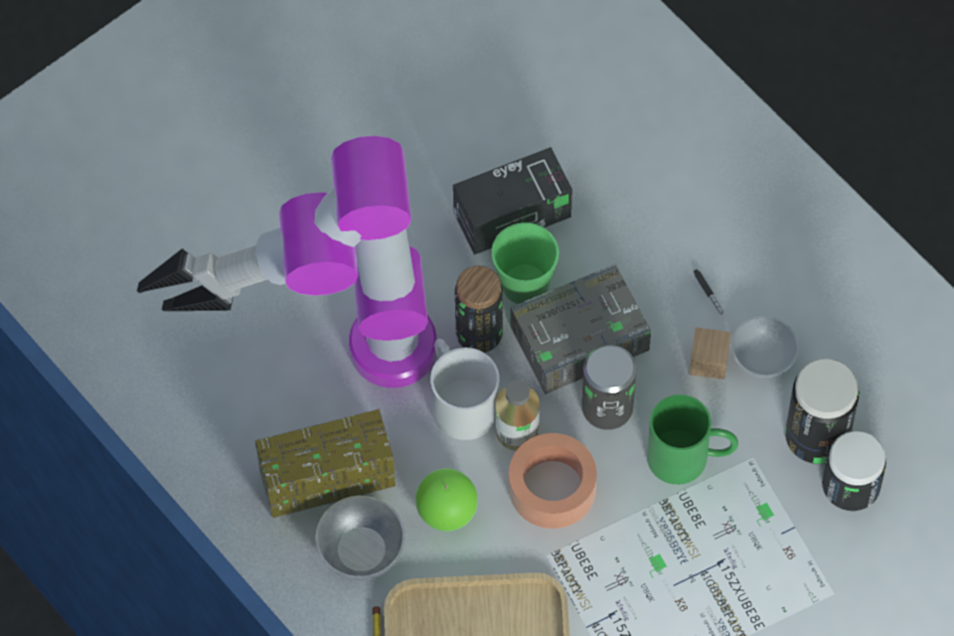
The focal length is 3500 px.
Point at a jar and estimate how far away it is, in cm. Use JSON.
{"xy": [854, 471], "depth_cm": 434.7}
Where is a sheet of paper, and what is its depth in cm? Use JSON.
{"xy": [695, 563], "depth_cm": 439.5}
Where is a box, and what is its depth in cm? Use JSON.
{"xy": [326, 463], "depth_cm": 435.6}
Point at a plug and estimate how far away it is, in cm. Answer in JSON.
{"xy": [708, 289], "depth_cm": 455.5}
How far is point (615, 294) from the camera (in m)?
4.497
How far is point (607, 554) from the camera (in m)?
4.402
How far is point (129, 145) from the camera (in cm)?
466.8
